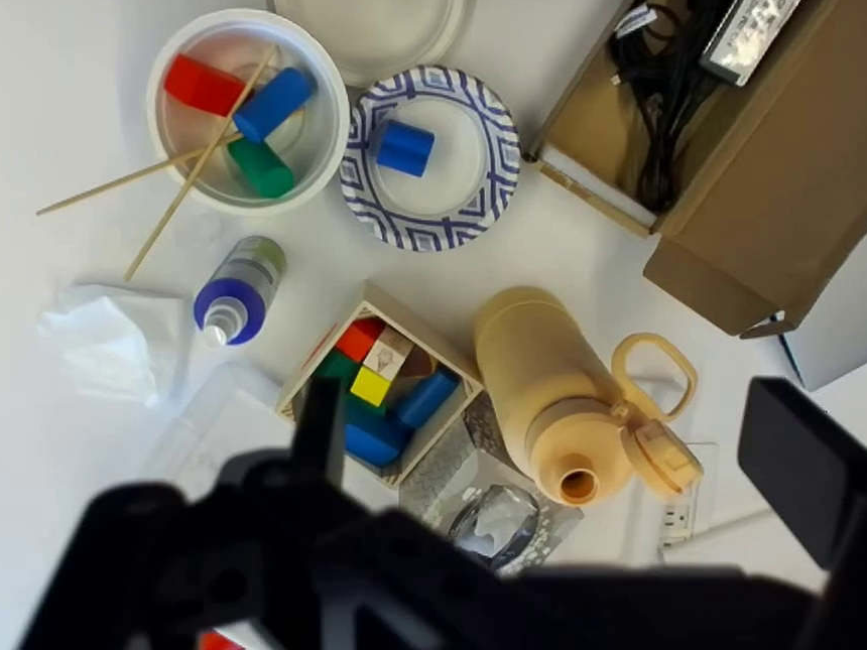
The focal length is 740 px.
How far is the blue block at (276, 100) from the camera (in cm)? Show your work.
Actual size ≈ 6.7 cm
Edges: (242, 133), (305, 74)
Size in the image = √((305 − 242)² + (133 − 74)²) = 86 px
Distance from the camera = focal length × actual size / size in the image = 740 × 6.7 / 86 = 57.7 cm
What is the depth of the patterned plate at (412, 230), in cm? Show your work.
Actual size ≈ 14.8 cm
Edges: (412, 250), (451, 68)
Size in the image = √((451 − 412)² + (250 − 68)²) = 186 px
Distance from the camera = focal length × actual size / size in the image = 740 × 14.8 / 186 = 58.9 cm
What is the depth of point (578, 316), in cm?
68.6
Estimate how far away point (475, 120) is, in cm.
61.0
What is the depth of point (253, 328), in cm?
52.8
